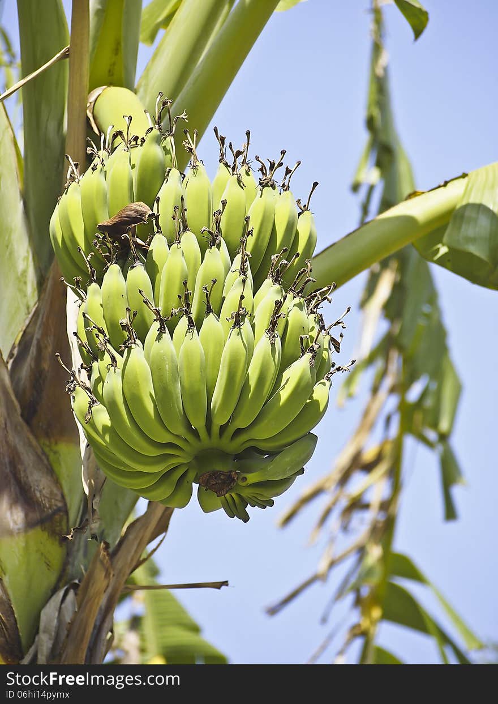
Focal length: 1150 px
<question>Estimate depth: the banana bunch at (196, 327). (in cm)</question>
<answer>119.7</answer>
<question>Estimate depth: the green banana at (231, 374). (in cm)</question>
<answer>115.8</answer>
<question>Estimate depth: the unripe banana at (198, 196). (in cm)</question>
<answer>126.8</answer>
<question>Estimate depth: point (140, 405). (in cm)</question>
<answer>115.8</answer>
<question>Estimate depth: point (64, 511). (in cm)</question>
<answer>147.3</answer>
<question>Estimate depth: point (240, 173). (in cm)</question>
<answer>131.1</answer>
